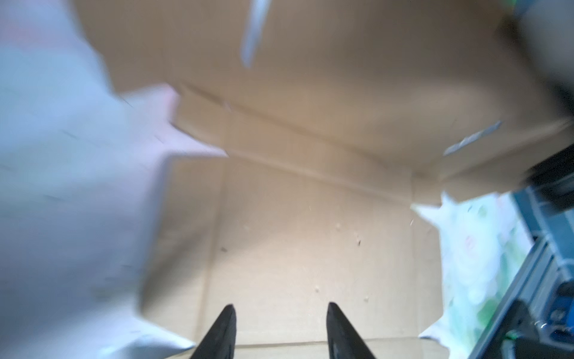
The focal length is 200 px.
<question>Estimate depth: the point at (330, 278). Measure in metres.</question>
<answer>about 0.223 metres</answer>
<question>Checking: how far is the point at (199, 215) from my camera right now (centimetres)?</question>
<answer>about 18.3 centimetres</answer>
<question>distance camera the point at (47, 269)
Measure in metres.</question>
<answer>about 0.141 metres</answer>
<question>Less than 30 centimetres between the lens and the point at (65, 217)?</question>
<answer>yes</answer>
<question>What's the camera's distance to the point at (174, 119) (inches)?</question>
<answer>about 7.5 inches</answer>
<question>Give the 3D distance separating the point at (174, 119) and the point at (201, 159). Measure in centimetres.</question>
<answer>about 4.3 centimetres</answer>
